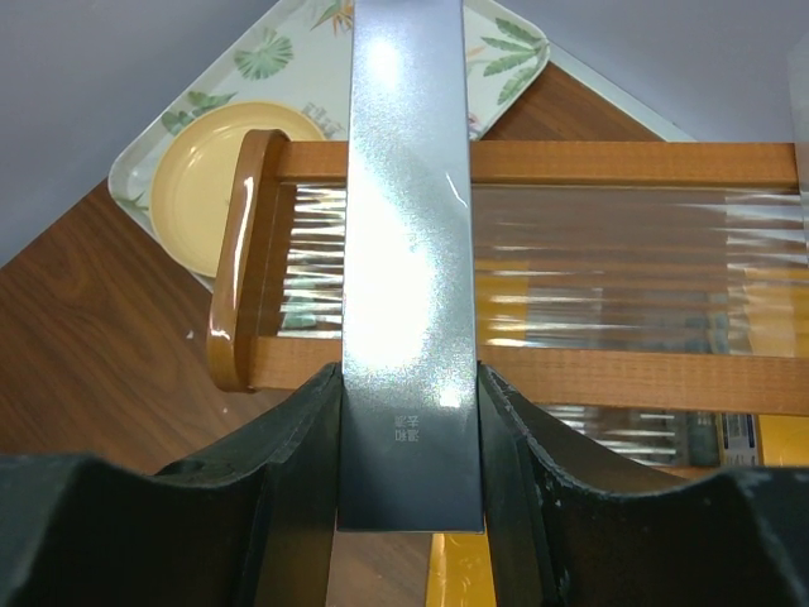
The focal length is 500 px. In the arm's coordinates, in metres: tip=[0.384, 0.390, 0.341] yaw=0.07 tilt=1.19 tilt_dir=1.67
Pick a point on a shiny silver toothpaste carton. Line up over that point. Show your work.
Shiny silver toothpaste carton: at (411, 228)
Where the gripper would land: (409, 371)
Offset right in the picture ≈ 0.002 m
Offset up in the picture ≈ 0.039 m
Picture right, in the arm's axes = (cos(yaw), sin(yaw)) = (cos(0.07), sin(0.07)) = (0.998, 0.070)
Picture up, in the arm's axes = (-sin(yaw), cos(yaw)) = (-0.070, 0.998)
Move = offset right · picture right + offset up · picture up = 0.002 · (0.998, 0.070) + 0.039 · (-0.070, 0.998) = (-0.001, 0.039) m
Goal = tip + move = (0.384, 0.390) + (-0.001, 0.039) = (0.383, 0.429) m
Length of the move = √((-0.001)² + 0.039²) = 0.039 m
Lined up before moving (within 0.02 m)? 0.039 ≥ 0.02, so no
